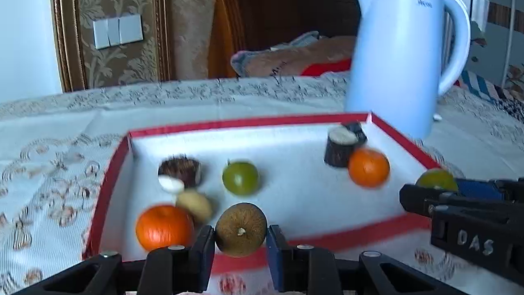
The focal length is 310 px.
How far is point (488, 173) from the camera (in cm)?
31.6
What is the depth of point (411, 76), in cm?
37.0
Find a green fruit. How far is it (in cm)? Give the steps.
Location: (239, 176)
Opposite edges: (222, 178), (259, 178)
Span in the image = 259 - 222 = 37 px
Real span: about 3.3 cm
Distance from the camera = focal length * real span / span in the image = 310 * 3.3 / 37 = 27.6 cm
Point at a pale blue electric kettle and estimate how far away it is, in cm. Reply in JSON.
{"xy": [397, 81], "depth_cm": 37.8}
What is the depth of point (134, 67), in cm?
97.6
